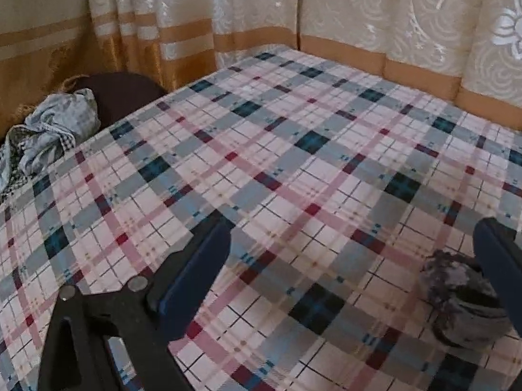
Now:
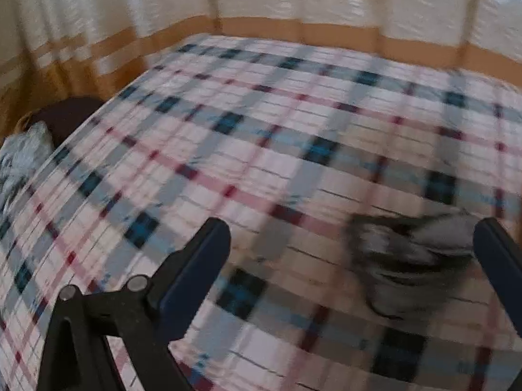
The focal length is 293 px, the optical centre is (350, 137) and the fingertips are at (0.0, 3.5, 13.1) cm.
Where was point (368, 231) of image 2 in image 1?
[451, 266]
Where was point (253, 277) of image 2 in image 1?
[331, 294]
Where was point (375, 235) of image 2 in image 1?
[458, 271]
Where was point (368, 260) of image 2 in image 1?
[449, 292]
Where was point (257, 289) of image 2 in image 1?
[335, 306]
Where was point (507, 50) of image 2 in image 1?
out of view
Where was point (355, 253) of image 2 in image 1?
[436, 285]
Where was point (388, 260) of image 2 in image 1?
[469, 293]
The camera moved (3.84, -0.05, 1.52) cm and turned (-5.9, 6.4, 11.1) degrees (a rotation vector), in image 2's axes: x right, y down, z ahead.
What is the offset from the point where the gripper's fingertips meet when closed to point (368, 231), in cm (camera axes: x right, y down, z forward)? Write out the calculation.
In image 1: (451, 266)
Lens distortion: too large to triangulate
Estimated depth ~ 12.4 cm
Right of the camera = (x - centre x) * depth / focal length = (368 - 350) * 12.4 / 293 = 0.8 cm
Down from the camera = (y - centre y) * depth / focal length = (231 - 137) * 12.4 / 293 = 4.0 cm
From the fingertips = (right, down, depth) - fingertips = (0.8, 4.0, 12.4) - (0.0, 3.5, 13.1) = (0.8, 0.5, -0.7) cm
If I closed now, would that point be between the fingertips? yes
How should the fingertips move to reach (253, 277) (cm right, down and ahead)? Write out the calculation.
In image 1: (331, 294)
Lens distortion: too large to triangulate
Estimated depth ~ 13.3 cm
Right of the camera ~ -5.0 cm
Down from the camera ~ 7.3 cm
From the fingertips = (right, down, depth) - fingertips = (-5.0, 7.3, 13.3) - (0.0, 3.5, 13.1) = (-5.0, 3.8, 0.2) cm
If I closed now, would that point be between the fingertips? no
